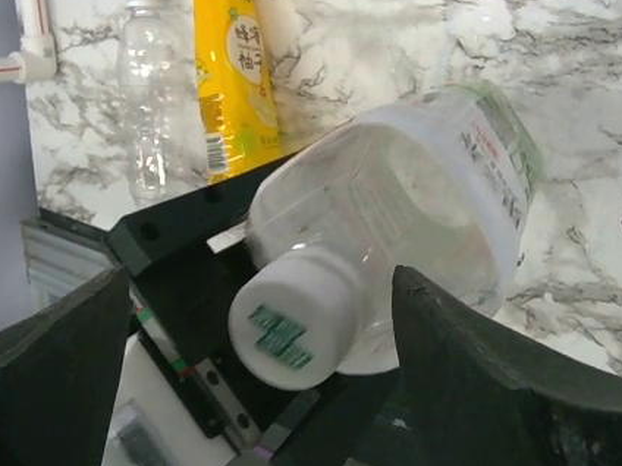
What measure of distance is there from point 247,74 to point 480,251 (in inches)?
12.24

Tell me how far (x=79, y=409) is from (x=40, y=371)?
2.1 cm

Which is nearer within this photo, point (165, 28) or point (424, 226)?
point (424, 226)

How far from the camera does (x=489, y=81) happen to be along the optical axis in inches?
15.72

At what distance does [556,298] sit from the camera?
42.2 cm

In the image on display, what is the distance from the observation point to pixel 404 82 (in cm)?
43.0

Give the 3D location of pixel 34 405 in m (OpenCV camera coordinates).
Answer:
(-0.045, 0.028, 0.092)

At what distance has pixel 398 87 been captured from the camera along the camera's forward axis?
0.43m

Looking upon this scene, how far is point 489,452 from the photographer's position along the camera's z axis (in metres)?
0.08

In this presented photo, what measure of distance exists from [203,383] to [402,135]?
0.388 ft

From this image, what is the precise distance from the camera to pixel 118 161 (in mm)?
628

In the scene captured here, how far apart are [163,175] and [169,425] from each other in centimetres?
42.4

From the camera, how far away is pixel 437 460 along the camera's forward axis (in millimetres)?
109

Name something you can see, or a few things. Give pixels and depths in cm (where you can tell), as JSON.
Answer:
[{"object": "white cap", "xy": [285, 337], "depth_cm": 14.1}, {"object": "smaller clear bottle", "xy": [153, 93]}, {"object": "yellow bottle", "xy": [231, 71], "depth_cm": 42.9}]

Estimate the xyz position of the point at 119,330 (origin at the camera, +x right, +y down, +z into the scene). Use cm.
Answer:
(-4.6, 2.4, 13.8)

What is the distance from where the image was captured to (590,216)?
0.39 meters

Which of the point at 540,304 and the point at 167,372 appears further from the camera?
the point at 540,304

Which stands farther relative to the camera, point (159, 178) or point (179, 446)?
point (159, 178)
